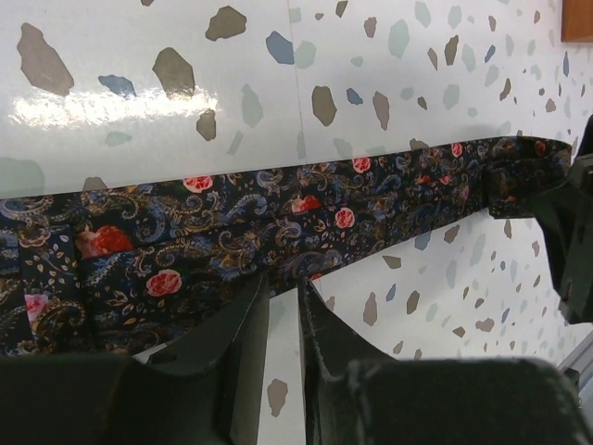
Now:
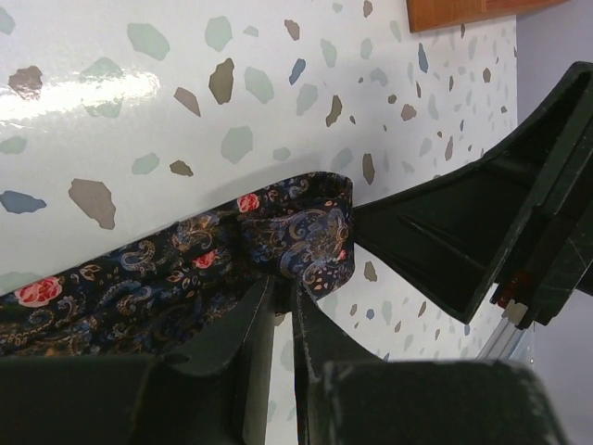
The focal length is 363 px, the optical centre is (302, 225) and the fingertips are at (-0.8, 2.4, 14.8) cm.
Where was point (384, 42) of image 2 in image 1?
[543, 45]
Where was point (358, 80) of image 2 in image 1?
[523, 70]
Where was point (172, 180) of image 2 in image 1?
[417, 109]
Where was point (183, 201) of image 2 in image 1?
[420, 127]
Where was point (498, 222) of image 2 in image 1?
out of view
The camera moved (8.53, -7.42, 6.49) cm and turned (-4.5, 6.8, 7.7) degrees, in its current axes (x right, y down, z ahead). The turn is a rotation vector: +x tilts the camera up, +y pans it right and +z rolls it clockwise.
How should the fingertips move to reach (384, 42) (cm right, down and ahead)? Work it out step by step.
In image 1: (543, 45)
Lens distortion: small
Corrected for the turn = (543, 45) rotated by (4.5, -6.8, -7.7) degrees = (468, -6)
Parallax in x = 468 − 384 = 84 px
Pixels from centre = 468 − 302 = 166 px
Depth = (focal length × move right − pixels from centre × move ahead) / parallax = (363 × 8.53 − 166 × 6.49) / 84 = (3096.39 − 1077.34) / 84 = 2019.05 / 84 = 24.0 cm
Right of the camera ≈ 5.5 cm
Down from the camera ≈ -12.3 cm
Offset = (right, down, depth) − fingertips = (5.5, -12.3, 24.0) − (-0.8, 2.4, 14.8) = (6.3, -14.7, 9.2) cm
Between the fingers? no
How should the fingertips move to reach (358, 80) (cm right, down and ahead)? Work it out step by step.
In image 1: (523, 70)
Lens distortion: small
Corrected for the turn = (523, 70) rotated by (4.5, -6.8, -7.7) degrees = (452, 20)
Parallax in x = 452 − 358 = 94 px
Pixels from centre = 452 − 302 = 150 px
Depth = (focal length × move right − pixels from centre × move ahead) / parallax = (363 × 8.53 − 150 × 6.49) / 94 = (3096.39 − 973.5) / 94 = 2122.89 / 94 = 22.6 cm
Right of the camera = (x − centre x) × depth / focal length = (358 − 302) × 22.6 / 363 = 3.5 cm
Down from the camera = (y − centre y) × depth / focal length = (80 − 225) × 22.6 / 363 = -9.0 cm
Offset = (right, down, depth) − fingertips = (3.5, -9.0, 22.6) − (-0.8, 2.4, 14.8) = (4.3, -11.4, 7.8) cm
Between the fingers? no
